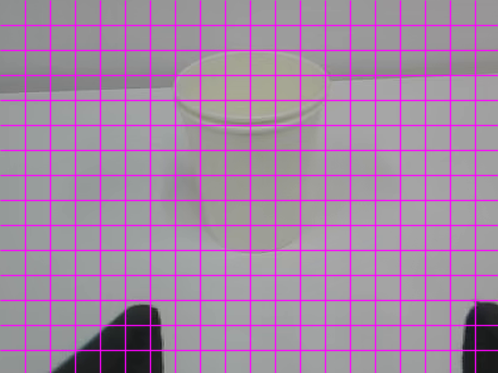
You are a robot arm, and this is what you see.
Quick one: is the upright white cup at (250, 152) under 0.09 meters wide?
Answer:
Yes.
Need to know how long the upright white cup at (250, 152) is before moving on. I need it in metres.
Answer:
0.101 meters.
